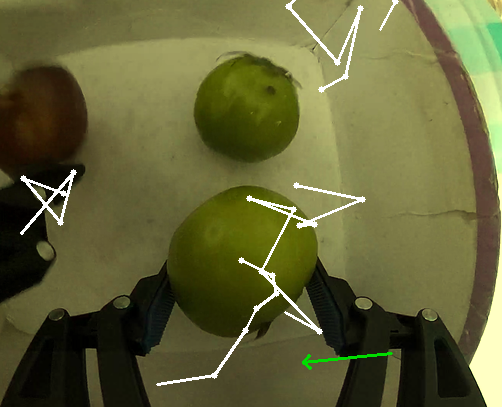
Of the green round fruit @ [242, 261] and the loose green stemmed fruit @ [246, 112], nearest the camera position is the green round fruit.
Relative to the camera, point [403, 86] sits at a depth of 4.0 inches.
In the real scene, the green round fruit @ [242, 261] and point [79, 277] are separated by 4.9 inches, point to point.
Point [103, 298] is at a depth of 5.0 inches.
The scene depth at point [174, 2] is 4.4 inches.
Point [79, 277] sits 4.8 inches from the camera.
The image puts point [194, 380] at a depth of 4.9 inches.
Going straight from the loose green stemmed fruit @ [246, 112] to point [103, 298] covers 5.7 inches.
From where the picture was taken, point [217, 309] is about 3.1 inches away.
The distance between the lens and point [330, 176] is 6.5 inches.
